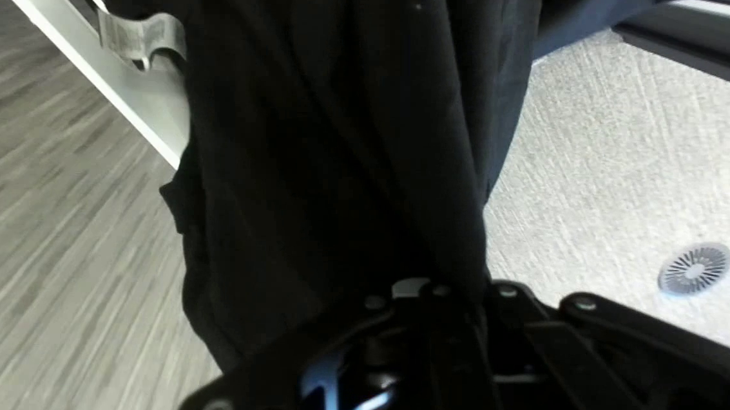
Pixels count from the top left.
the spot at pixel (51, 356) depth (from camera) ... 42 cm
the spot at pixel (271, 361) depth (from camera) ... 10 cm
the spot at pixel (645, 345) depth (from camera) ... 11 cm
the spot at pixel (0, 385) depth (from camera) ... 37 cm
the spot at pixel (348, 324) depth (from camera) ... 11 cm
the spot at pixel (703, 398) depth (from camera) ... 10 cm
